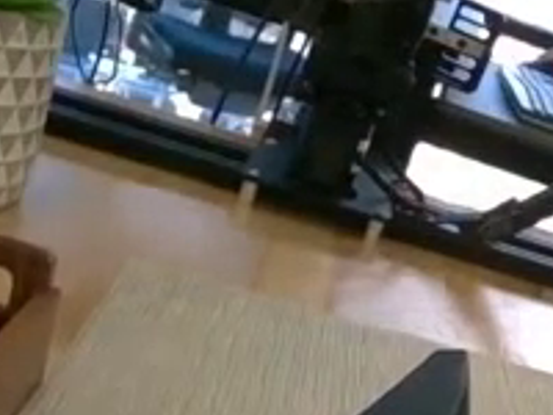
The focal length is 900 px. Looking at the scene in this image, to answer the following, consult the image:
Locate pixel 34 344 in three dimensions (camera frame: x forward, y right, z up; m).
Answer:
(0.393, -0.095, -0.056)

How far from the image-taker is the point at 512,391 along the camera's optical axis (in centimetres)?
51.2

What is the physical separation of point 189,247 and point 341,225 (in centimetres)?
15.1

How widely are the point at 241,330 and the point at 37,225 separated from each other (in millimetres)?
145

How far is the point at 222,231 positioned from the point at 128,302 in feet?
0.445

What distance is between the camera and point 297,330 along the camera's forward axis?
0.518 m

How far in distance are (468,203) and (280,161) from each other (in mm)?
166

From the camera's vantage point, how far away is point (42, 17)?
576mm

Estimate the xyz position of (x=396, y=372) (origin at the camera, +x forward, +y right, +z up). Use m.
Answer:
(0.500, 0.068, -0.093)

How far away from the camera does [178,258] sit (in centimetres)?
56.5

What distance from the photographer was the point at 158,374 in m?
0.444

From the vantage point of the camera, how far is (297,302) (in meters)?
0.552

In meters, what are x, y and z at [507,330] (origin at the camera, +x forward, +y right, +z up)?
(0.591, 0.157, -0.084)

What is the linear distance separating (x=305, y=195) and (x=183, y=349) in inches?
10.07

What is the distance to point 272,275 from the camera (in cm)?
57.8

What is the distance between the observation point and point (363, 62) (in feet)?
2.333

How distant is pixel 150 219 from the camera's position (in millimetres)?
611
